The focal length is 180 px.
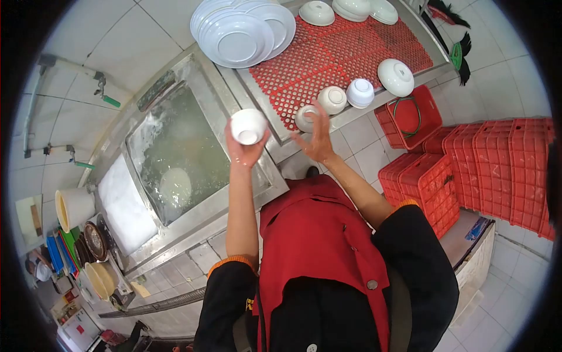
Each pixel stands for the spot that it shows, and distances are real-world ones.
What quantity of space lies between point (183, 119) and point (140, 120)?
236mm

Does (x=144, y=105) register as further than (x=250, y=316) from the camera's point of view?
Yes

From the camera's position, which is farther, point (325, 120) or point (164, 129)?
point (164, 129)

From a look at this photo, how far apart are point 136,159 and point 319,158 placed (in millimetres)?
740

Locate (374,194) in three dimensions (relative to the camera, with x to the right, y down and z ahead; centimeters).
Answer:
(22.8, 2.9, 42.2)

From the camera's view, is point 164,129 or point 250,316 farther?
point 164,129

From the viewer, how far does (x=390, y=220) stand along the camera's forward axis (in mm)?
338

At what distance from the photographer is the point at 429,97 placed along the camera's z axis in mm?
1103

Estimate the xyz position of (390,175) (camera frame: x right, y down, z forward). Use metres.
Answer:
(0.844, -0.062, 1.268)

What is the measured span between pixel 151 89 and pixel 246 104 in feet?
1.34

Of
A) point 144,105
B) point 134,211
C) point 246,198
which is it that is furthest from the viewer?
point 134,211

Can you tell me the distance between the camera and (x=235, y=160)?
43.8 cm

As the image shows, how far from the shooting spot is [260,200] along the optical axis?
58.1 centimetres

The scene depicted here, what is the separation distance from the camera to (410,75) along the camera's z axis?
48.2 cm

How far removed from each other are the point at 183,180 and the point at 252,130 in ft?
1.27

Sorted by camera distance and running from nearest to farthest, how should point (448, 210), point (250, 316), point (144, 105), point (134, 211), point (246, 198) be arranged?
point (250, 316) < point (246, 198) < point (144, 105) < point (134, 211) < point (448, 210)

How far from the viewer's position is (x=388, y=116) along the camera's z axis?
3.864ft

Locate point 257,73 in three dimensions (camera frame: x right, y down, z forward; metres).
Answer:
(-0.097, -0.378, 0.537)

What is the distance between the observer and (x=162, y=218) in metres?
0.62

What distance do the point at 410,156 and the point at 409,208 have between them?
1.24 m

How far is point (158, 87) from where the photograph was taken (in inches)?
18.76

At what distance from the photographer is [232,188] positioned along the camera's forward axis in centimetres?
43.5

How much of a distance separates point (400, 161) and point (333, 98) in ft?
3.85
